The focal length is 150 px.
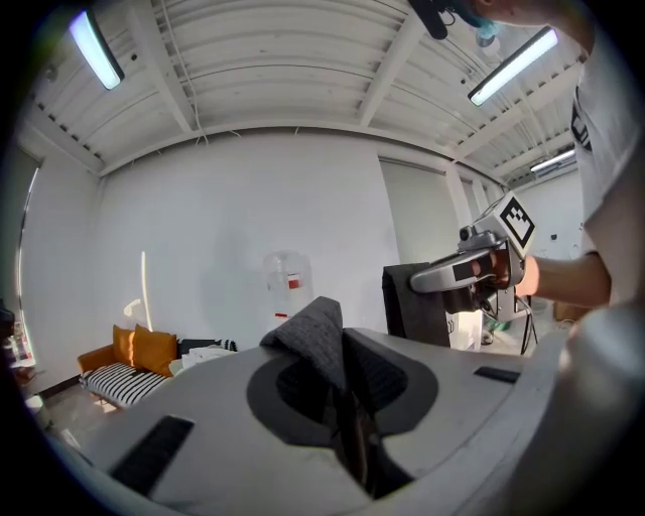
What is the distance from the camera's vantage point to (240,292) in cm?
110.4

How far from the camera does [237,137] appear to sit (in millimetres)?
1240

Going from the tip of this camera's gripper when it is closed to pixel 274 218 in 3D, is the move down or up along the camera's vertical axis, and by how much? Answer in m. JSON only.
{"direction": "up", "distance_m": 0.355}

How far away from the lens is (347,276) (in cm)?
130.0

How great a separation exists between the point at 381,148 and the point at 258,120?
55.81 inches

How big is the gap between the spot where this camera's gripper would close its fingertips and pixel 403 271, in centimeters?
12.2

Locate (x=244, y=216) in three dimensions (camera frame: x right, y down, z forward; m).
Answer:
(-0.727, -0.321, 1.182)

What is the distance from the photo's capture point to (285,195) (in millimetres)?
1275

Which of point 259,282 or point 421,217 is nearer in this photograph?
point 259,282

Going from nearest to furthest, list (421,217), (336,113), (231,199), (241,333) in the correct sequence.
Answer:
(241,333), (231,199), (336,113), (421,217)

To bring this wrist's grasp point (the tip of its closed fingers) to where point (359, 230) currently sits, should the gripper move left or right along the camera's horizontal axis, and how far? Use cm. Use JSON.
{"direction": "right", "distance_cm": 26.6}

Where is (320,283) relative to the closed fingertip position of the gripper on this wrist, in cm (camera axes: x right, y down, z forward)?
(-7.9, 19.7, 113.5)

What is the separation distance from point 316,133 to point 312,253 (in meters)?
1.340

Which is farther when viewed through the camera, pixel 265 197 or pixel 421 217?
pixel 421 217

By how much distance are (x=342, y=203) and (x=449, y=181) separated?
2052mm

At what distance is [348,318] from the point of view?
4.121 ft

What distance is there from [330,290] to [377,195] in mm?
1067

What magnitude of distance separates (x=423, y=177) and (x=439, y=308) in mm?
2364

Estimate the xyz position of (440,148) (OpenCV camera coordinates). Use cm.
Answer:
(163.6, -154.8, 167.1)

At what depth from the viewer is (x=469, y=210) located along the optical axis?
1.763 meters

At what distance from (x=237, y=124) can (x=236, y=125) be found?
0.015 metres

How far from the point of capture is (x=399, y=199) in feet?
5.438

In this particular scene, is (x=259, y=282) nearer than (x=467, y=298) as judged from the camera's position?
No

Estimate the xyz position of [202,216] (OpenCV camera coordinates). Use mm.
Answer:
(-1133, -334, 1101)

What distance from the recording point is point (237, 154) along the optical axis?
1.224m

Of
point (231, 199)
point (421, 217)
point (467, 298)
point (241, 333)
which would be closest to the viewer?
point (467, 298)

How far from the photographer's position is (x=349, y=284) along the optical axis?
51.02 inches
